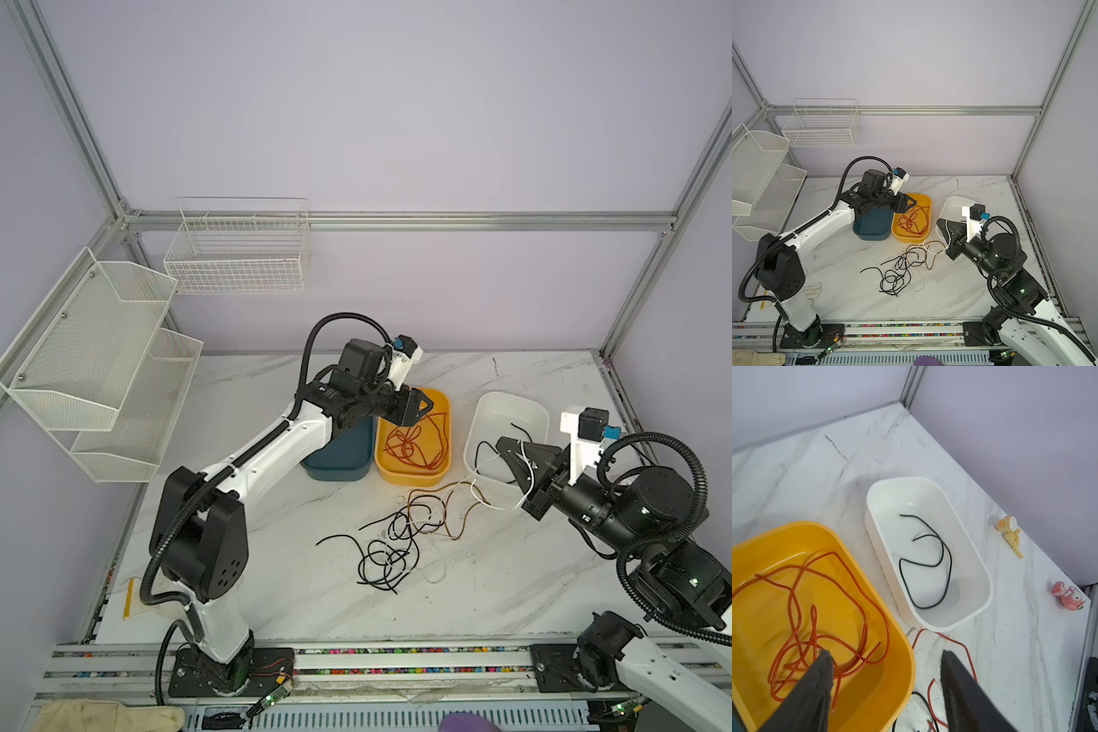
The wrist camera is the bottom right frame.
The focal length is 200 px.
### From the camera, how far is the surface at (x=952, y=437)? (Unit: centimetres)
62.8 centimetres

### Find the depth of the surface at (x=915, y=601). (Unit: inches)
13.9 inches

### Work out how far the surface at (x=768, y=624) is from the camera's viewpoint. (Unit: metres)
0.243 metres

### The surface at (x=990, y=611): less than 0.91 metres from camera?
yes

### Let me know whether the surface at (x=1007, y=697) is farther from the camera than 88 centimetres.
no

